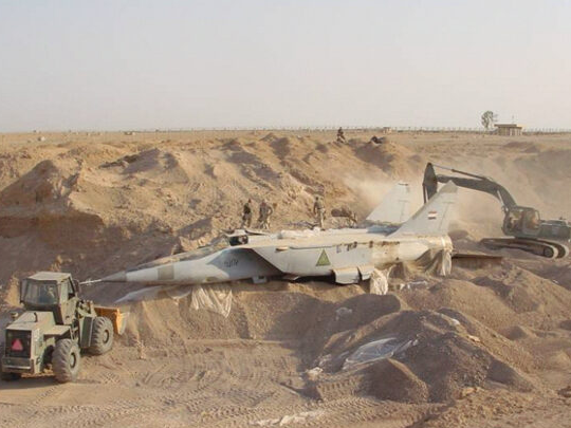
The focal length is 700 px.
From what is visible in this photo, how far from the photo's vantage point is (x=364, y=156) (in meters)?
35.8

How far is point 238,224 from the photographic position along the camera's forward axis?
20528mm

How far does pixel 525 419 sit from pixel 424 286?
7.99 meters

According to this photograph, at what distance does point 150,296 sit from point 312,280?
387cm

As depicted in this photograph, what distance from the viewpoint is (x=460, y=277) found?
17.9m

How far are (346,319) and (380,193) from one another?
54.0ft

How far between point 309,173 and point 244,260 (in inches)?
544

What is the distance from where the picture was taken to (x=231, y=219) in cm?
2096

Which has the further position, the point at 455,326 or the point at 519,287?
the point at 519,287

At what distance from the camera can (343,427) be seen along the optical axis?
33.9ft

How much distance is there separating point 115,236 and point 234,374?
26.6 ft

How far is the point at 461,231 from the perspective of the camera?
1017 inches

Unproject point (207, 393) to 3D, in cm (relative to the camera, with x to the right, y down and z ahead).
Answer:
(-134, 310, 1198)

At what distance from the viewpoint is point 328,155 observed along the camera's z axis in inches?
1300

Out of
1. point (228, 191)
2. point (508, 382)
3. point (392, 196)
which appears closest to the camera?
point (508, 382)

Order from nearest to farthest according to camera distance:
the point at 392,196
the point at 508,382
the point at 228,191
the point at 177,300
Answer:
the point at 508,382 → the point at 177,300 → the point at 392,196 → the point at 228,191

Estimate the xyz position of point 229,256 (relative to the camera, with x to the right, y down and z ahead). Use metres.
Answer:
(-1.23, 0.94, 15.55)

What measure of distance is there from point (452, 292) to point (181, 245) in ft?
22.3

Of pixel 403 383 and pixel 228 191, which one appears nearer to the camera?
pixel 403 383

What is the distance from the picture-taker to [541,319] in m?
15.4

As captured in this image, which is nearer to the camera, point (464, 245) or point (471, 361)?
point (471, 361)

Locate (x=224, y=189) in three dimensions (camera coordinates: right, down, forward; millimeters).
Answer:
(-2058, -822, 23791)

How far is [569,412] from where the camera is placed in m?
8.86
